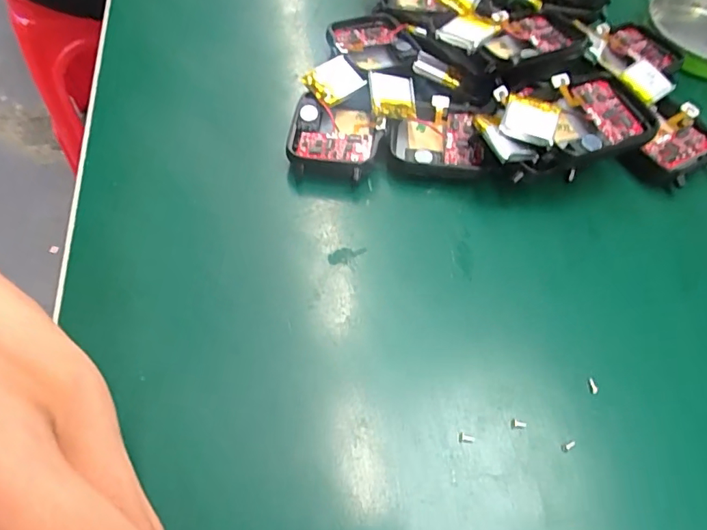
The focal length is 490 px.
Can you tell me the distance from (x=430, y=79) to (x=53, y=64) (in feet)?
2.847

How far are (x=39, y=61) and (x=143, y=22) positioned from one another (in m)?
0.737

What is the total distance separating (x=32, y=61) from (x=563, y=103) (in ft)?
3.077

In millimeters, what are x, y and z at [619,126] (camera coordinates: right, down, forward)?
(101, -53, 186)

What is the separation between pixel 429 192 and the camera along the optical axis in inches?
7.86

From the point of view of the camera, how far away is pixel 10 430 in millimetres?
88

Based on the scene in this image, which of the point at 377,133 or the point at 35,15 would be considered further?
the point at 35,15

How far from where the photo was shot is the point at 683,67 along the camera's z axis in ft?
0.772

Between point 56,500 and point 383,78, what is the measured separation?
0.186 m

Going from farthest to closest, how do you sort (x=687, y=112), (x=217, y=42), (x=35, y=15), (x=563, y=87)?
(x=35, y=15) → (x=217, y=42) → (x=687, y=112) → (x=563, y=87)

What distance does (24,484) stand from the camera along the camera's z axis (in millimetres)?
85

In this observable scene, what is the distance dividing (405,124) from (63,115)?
892 millimetres

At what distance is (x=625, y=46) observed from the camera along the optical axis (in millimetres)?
244

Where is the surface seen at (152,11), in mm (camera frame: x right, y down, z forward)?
(-109, -137, 267)

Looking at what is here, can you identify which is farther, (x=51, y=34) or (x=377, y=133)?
(x=51, y=34)

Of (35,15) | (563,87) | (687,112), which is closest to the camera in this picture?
(563,87)

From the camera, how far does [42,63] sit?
0.830 meters

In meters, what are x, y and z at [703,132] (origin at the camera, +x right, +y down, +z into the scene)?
(0.150, -0.057, 0.210)

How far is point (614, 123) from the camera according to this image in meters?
0.187

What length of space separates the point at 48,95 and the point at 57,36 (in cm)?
11.9

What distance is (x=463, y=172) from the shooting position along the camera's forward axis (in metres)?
0.195

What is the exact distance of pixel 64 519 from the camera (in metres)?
0.085

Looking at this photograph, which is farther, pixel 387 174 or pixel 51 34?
pixel 51 34
